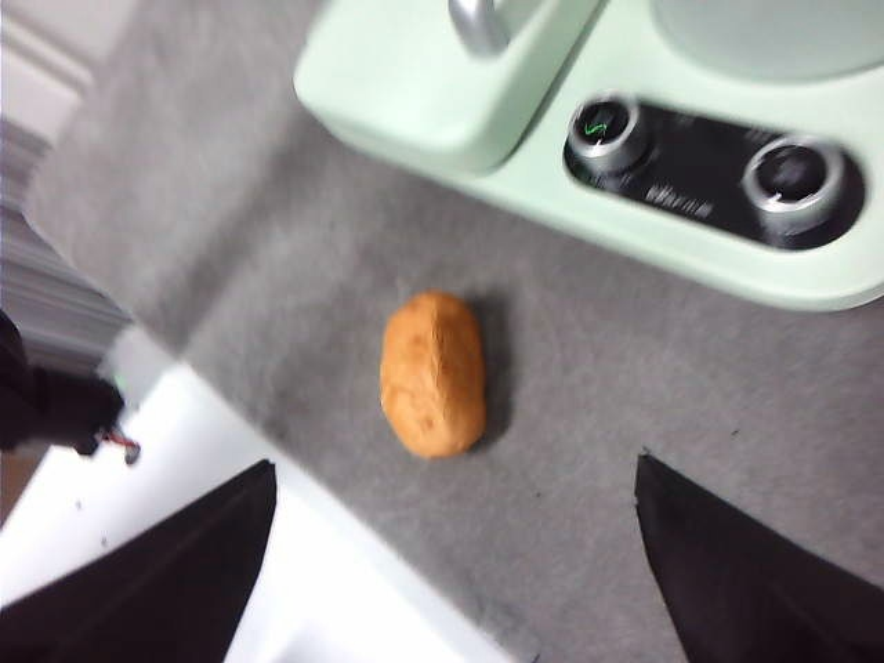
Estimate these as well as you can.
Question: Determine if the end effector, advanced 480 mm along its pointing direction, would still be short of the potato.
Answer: no

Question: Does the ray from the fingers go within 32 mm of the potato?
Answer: no

